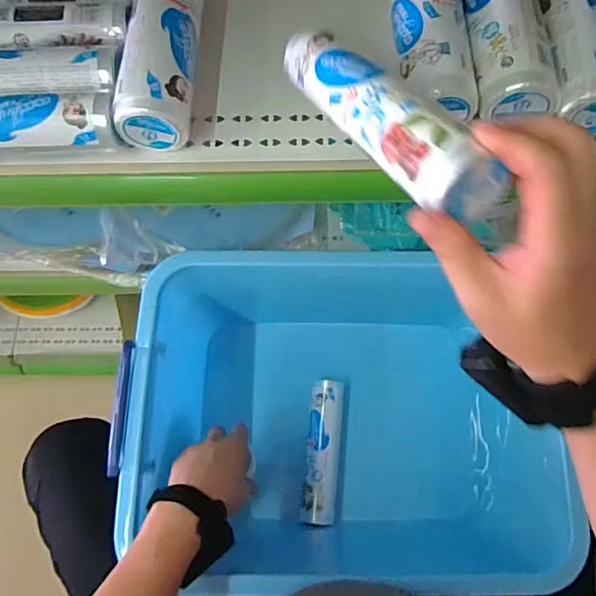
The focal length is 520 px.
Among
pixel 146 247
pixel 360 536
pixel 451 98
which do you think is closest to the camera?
pixel 451 98

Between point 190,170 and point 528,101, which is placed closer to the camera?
point 528,101

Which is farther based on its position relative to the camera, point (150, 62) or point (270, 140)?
point (270, 140)

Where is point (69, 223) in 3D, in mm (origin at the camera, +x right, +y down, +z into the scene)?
(-317, -105, 721)

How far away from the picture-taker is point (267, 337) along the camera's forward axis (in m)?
0.88

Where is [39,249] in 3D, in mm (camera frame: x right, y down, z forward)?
(-347, -67, 702)

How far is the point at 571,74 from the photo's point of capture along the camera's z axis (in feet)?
1.28

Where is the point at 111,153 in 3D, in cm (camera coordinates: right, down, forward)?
(-15.8, -12.3, 43.5)

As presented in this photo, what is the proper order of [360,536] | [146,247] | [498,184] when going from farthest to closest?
[360,536] > [146,247] > [498,184]

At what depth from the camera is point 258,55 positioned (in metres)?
0.47

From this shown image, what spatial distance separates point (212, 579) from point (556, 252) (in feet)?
1.59

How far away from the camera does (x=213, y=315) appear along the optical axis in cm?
87.8

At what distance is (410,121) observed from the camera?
289mm

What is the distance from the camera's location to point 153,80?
394 millimetres

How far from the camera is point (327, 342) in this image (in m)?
0.88

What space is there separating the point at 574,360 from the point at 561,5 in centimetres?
30.6

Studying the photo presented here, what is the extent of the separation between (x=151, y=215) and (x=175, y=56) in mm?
318

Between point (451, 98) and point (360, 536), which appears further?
point (360, 536)

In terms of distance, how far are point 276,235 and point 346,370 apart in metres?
0.29

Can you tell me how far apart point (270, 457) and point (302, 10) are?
64.3cm

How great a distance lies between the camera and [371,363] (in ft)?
2.86

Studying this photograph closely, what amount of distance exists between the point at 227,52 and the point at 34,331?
827 mm

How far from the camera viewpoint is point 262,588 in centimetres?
55.2
